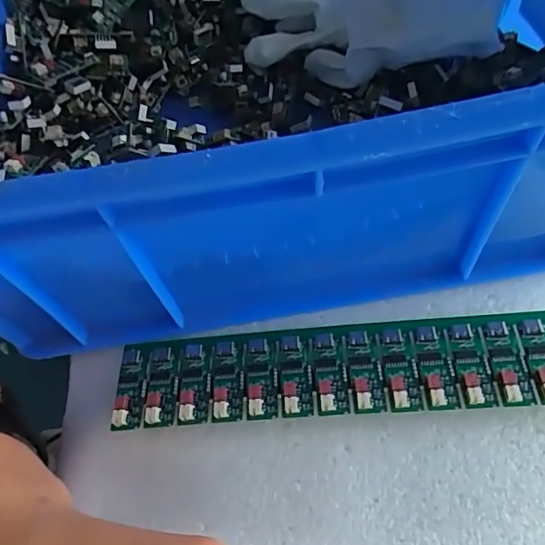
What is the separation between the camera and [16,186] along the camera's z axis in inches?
6.36

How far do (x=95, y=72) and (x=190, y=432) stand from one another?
0.22 m

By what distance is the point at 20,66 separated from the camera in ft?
0.96

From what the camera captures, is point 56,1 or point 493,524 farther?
point 56,1

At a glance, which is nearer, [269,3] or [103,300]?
[103,300]

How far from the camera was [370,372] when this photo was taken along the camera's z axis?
23.5 cm

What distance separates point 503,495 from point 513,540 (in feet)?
0.06

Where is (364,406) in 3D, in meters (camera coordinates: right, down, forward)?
(0.040, 0.058, 0.225)

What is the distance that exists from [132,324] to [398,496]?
0.15m

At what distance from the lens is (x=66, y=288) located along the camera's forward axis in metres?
0.23

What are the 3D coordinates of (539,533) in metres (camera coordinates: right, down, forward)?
(0.107, 0.105, 0.208)

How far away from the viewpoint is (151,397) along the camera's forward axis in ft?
0.78

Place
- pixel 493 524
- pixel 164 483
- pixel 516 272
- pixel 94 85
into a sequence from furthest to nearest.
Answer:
pixel 94 85 > pixel 516 272 > pixel 164 483 > pixel 493 524

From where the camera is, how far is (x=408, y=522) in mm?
214

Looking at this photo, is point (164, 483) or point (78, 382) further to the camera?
point (78, 382)

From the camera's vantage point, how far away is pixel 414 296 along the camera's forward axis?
263 millimetres

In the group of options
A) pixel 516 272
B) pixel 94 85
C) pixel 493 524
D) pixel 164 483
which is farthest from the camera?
pixel 94 85

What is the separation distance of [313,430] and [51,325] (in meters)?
0.14

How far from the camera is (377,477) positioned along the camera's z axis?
0.731 ft

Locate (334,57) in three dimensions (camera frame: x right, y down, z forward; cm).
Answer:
(3.7, -12.9, 31.3)

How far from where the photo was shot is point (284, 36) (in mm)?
329

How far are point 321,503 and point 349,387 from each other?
5.1 cm

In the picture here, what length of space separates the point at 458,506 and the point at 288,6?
294 mm
